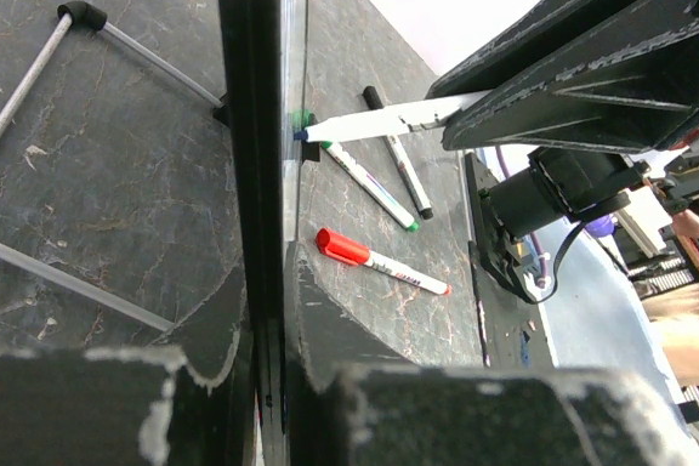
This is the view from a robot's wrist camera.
To line the gripper up with the white marker located at column 381, row 192, it needs to move eighty-three millimetres right.
